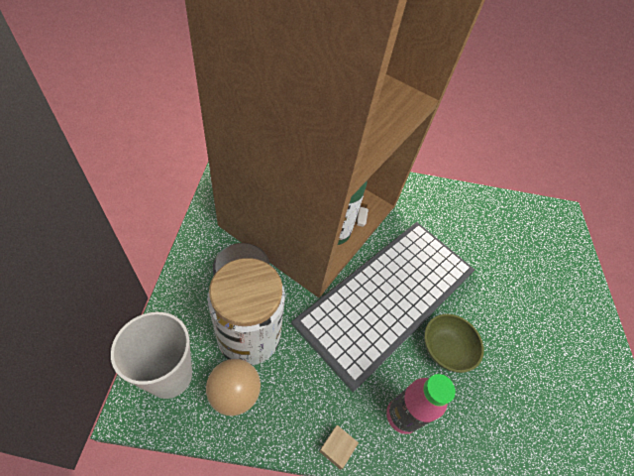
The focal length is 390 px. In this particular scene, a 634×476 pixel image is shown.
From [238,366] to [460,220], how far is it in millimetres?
491

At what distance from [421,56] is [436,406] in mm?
432

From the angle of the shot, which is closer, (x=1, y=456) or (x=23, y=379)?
(x=23, y=379)

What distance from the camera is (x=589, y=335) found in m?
0.63

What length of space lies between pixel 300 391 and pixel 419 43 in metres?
0.49

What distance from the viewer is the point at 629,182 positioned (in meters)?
2.26

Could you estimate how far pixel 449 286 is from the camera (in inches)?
24.97

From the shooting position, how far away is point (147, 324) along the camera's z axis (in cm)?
46.0

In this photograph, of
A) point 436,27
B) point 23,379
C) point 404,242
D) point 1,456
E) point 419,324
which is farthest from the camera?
point 1,456

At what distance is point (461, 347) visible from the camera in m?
0.59

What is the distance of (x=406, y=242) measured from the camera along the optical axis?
0.68 m

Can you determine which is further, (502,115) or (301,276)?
(502,115)

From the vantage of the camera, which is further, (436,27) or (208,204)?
(208,204)

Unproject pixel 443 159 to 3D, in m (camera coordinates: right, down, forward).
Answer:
(0.707, -0.441, 2.187)

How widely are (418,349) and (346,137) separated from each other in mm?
362

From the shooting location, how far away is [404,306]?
1.977 feet

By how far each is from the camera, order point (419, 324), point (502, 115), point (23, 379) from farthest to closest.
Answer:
point (502, 115) > point (23, 379) > point (419, 324)

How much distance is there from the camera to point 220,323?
1.441 ft

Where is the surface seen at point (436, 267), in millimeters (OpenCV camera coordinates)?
(200, 49, 656)

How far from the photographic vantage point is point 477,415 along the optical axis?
0.54 metres

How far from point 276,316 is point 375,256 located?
0.26 metres

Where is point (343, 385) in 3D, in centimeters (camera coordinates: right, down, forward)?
(3.6, 20.3, 54.0)

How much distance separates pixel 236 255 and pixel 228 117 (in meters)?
0.22
